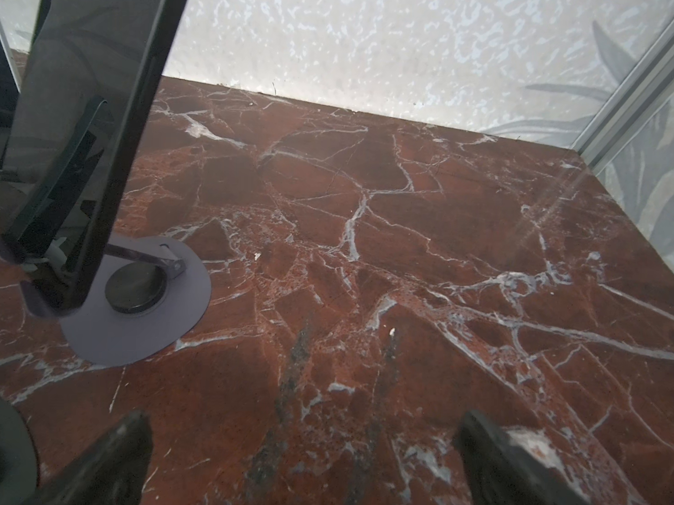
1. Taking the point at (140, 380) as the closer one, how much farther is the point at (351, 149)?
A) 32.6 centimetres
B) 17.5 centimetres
B
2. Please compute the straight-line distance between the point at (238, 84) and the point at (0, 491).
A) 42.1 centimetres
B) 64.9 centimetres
A
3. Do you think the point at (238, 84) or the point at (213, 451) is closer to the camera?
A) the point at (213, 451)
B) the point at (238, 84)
A
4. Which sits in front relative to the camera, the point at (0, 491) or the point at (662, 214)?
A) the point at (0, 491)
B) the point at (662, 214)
A
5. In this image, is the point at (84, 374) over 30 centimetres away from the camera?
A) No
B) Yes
A
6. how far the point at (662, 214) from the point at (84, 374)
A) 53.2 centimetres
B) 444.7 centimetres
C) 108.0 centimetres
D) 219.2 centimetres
A
